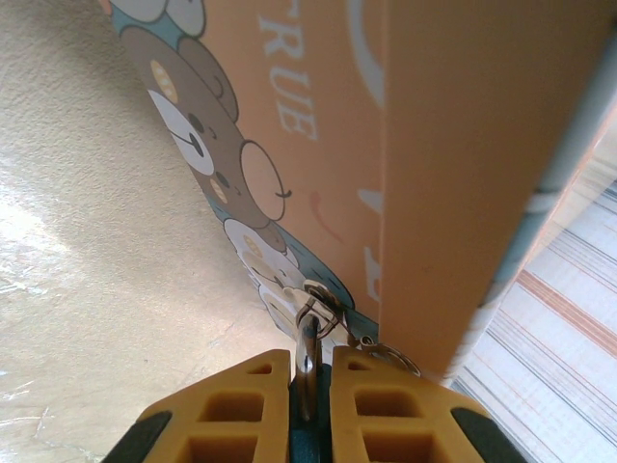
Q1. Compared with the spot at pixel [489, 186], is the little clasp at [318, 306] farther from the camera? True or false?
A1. true

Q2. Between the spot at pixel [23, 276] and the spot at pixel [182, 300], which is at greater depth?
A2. the spot at pixel [182, 300]

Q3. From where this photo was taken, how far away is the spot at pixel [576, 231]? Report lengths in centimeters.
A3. around 68.1cm

